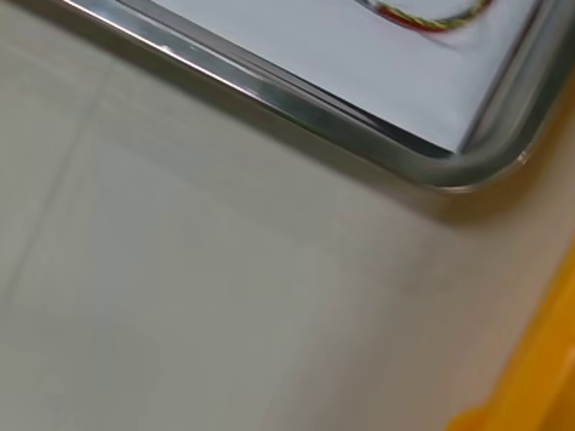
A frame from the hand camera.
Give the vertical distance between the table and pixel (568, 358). approximately 0.07 metres
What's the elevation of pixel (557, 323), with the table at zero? approximately 0.07 metres
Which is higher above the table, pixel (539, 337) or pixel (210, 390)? pixel (539, 337)
